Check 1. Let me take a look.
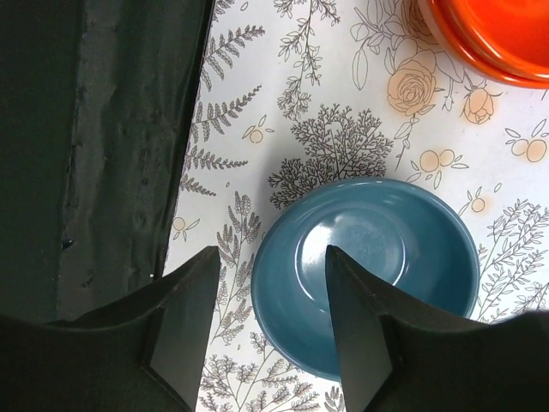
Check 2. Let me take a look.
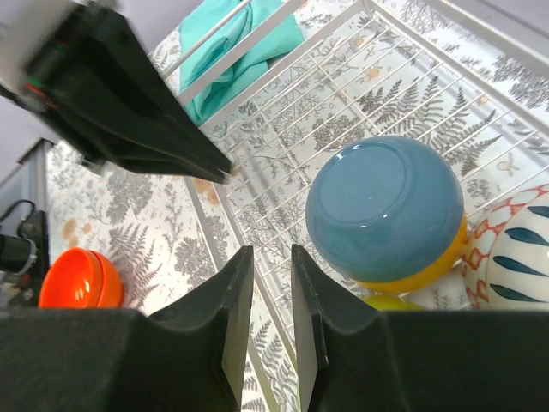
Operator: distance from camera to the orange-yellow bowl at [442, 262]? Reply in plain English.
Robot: From the viewpoint of this photo, the orange-yellow bowl at [442, 262] is 22.9 centimetres away.
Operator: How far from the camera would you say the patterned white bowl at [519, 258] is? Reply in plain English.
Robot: Seen from the camera, the patterned white bowl at [519, 258] lies at a depth of 17.3 centimetres.
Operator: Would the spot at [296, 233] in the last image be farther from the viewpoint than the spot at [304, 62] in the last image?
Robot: no
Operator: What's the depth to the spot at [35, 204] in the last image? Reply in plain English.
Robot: The estimated depth of the spot at [35, 204] in the last image from the camera is 68.8 centimetres.
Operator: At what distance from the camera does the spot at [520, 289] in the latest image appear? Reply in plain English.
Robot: The estimated depth of the spot at [520, 289] in the latest image from the camera is 16.9 centimetres.
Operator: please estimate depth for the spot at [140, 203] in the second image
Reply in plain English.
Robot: The distance from the camera to the spot at [140, 203] in the second image comes out to 52.3 centimetres.
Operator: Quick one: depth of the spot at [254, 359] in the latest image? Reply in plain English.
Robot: Relative to the camera, the spot at [254, 359] in the latest image sits at a depth of 34.2 centimetres.
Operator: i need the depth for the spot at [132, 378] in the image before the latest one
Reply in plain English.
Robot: From where the picture was taken, the spot at [132, 378] in the image before the latest one is about 6.1 centimetres away.
